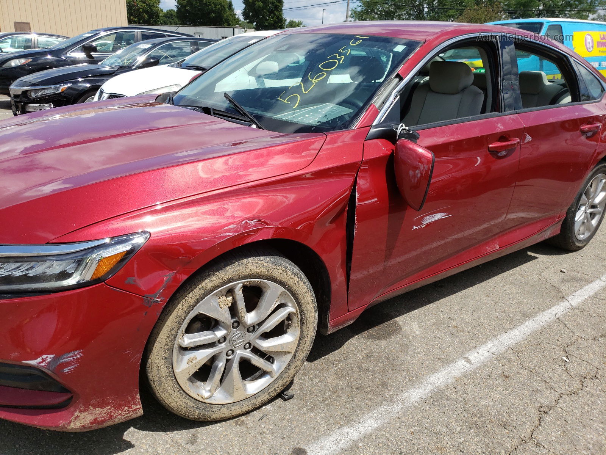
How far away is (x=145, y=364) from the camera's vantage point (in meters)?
1.85

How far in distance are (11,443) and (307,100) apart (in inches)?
78.6

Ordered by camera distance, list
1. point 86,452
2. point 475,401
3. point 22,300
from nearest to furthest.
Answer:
point 22,300
point 86,452
point 475,401

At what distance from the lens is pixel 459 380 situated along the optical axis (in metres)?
2.58

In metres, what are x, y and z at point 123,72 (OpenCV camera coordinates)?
(-2.76, -2.39, 7.85)

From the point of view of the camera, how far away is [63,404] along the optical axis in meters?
1.73

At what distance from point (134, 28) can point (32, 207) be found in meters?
10.4

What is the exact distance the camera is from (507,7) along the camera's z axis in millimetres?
38219

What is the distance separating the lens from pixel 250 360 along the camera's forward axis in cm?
214

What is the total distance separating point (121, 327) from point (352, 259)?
107cm

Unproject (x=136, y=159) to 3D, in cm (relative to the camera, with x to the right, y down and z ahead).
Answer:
(-66, -27, 201)

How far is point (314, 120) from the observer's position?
2.49 m

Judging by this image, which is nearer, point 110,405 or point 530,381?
point 110,405

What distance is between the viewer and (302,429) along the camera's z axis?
85.4 inches

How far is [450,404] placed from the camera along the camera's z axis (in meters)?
2.39

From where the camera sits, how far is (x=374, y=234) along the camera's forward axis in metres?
2.38

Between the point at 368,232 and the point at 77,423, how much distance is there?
1.39 m

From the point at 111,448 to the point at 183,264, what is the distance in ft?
2.76

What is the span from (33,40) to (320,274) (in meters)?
14.7

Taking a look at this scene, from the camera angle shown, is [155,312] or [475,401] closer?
[155,312]

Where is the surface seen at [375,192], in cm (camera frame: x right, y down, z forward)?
(33, -16, 232)

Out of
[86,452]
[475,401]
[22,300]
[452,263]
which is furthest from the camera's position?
[452,263]
